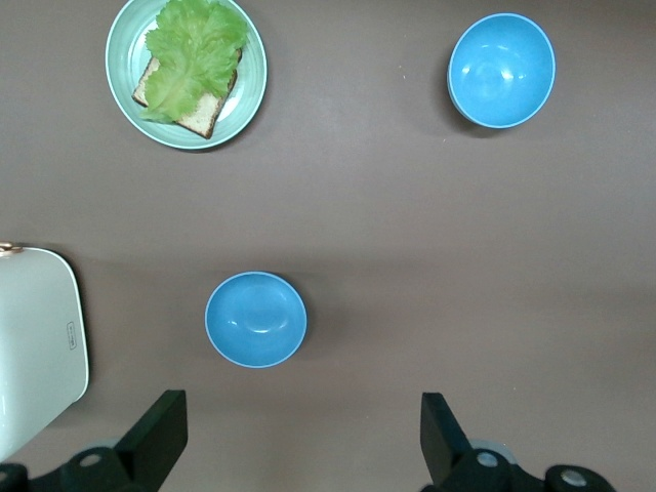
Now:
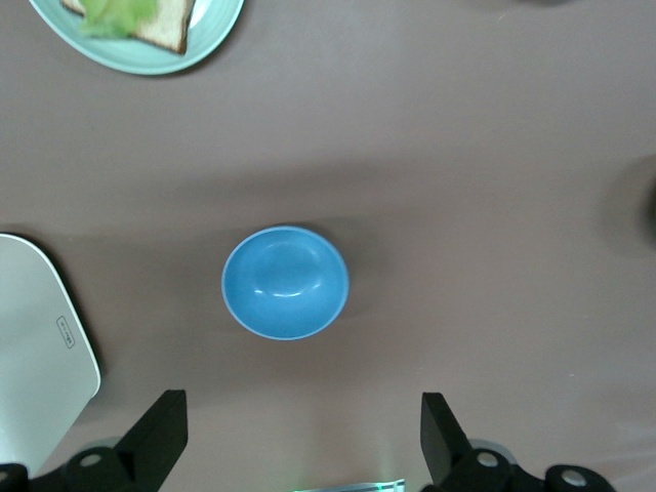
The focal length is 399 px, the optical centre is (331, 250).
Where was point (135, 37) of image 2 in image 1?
[177, 123]
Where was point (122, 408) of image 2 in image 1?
[99, 415]
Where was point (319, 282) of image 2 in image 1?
[284, 323]
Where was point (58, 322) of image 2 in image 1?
[68, 326]
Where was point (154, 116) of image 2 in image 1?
[179, 177]
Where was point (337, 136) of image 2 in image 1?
[314, 210]
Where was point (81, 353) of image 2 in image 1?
[79, 356]
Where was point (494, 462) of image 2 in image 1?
on the gripper
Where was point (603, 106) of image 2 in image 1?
[521, 213]
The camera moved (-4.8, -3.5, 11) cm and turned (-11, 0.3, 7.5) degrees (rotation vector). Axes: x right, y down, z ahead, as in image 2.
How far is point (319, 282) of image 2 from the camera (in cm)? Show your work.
Match in image 1: (284, 323)
Lens distortion: small
Corrected for the turn = (284, 323) rotated by (11, -0.3, -7.5) degrees = (288, 251)
Shift in x = 288 - 319 = -31 px
Pixels from centre = 288 - 331 = -43 px
Depth = (focal length × move right - pixels from centre × move ahead) / shift = (399 × (-4.8) - (-43) × 11) / (-31) = (-1915.2 - (-473)) / (-31) = -1442.2 / (-31) = 46.5 cm
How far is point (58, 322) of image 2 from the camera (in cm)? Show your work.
Match in image 1: (68, 326)
Lens distortion: small
Corrected for the turn = (68, 326) rotated by (11, -0.3, -7.5) degrees = (79, 282)
Shift in y = 282 - 322 = -40 px
Pixels from centre = 282 - 250 = 32 px
Depth = (focal length × move down - pixels from centre × move ahead) / shift = (399 × (-3.5) - 32 × 11) / (-40) = (-1396.5 - 352) / (-40) = -1748.5 / (-40) = 43.7 cm
